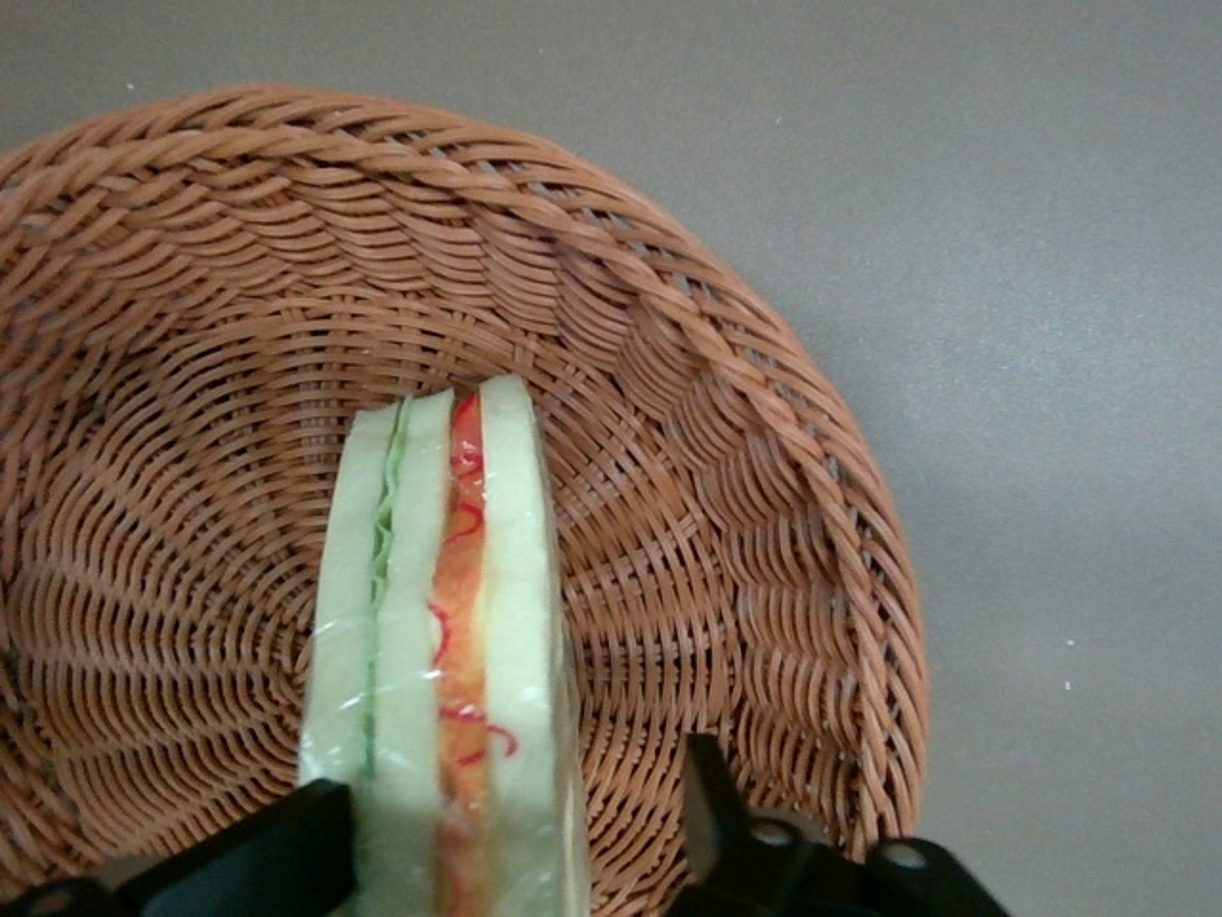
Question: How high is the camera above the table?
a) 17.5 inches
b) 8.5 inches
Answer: b

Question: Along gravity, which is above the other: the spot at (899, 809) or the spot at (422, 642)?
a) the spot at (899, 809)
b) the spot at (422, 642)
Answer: b

